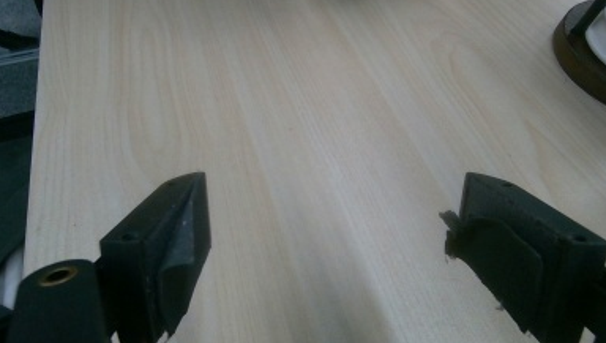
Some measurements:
Estimate the distance from the camera to the point at (x=436, y=27). Use centimeters. Digits only. Answer: 23.4
Now find how far the point at (x=185, y=152) is from the point at (x=436, y=27). Use centimeters. Digits only. Answer: 18.6
So how far away from us is the point at (x=29, y=318) in this picture? Use centimeters. Digits only. Answer: 5.3
How far apart are the point at (x=363, y=163) and the point at (x=68, y=256) in real space, point to point? Use centimeters. Digits only. Answer: 14.2
How far off is the point at (x=68, y=256) from whoever took this picture? Use centimeters. Digits only. Answer: 14.7
Tell me if the point at (x=185, y=152) is beyond 10 centimetres from the camera. Reply YES or NO. Answer: YES
